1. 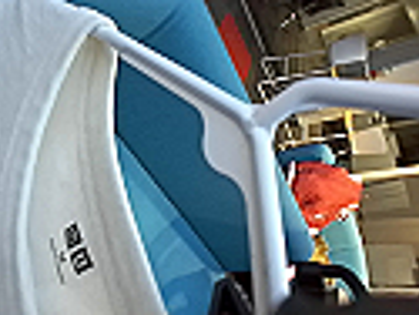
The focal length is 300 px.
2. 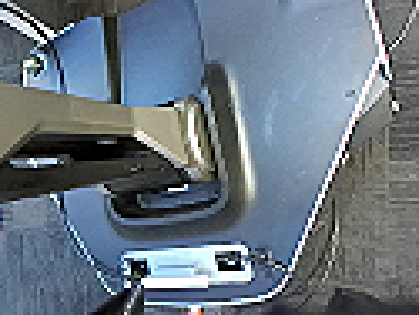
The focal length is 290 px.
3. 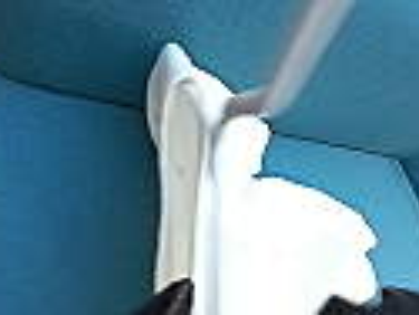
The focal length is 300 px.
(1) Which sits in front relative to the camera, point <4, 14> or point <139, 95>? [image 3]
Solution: point <4, 14>
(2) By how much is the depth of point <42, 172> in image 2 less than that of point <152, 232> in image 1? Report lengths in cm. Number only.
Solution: 61.3
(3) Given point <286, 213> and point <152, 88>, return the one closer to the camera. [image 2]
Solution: point <286, 213>
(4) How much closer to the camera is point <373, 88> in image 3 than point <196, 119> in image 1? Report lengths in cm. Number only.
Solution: 22.1
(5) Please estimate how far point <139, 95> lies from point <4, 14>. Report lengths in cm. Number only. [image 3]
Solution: 16.1
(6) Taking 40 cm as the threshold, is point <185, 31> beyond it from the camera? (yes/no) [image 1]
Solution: Yes.
